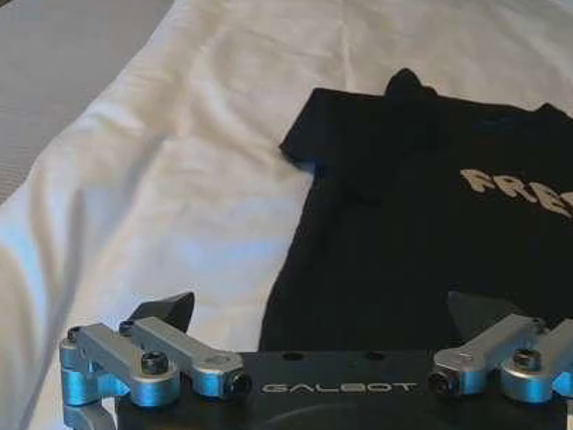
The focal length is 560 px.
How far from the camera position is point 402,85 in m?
0.631

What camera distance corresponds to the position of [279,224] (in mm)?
457

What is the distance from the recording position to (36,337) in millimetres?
359

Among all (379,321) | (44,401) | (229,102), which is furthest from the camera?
(229,102)

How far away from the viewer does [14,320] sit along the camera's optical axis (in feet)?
1.182

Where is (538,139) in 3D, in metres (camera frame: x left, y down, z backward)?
(-0.309, -0.093, -0.676)

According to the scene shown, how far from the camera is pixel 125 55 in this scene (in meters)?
1.172

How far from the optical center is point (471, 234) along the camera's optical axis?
0.477 meters

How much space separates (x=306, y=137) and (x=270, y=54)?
0.304m

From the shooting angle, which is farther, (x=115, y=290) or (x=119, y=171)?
(x=119, y=171)

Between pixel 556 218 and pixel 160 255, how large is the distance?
365mm

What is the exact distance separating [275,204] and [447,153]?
0.758 feet

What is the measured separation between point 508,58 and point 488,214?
1.810ft

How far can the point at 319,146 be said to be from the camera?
0.507 metres

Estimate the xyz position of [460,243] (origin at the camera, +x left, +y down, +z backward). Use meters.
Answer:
(-0.144, 0.024, -0.463)

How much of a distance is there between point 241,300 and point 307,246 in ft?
0.219

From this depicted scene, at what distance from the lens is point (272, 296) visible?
1.264 ft

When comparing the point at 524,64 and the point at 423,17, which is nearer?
the point at 524,64

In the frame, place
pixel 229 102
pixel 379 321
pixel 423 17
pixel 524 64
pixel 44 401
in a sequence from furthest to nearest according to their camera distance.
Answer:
pixel 423 17 > pixel 524 64 > pixel 229 102 > pixel 379 321 > pixel 44 401

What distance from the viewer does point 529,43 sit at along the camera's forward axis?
1.061 metres

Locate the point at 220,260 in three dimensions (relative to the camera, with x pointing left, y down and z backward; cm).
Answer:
(5.0, 3.4, -42.1)

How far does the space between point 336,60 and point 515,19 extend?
64.4cm
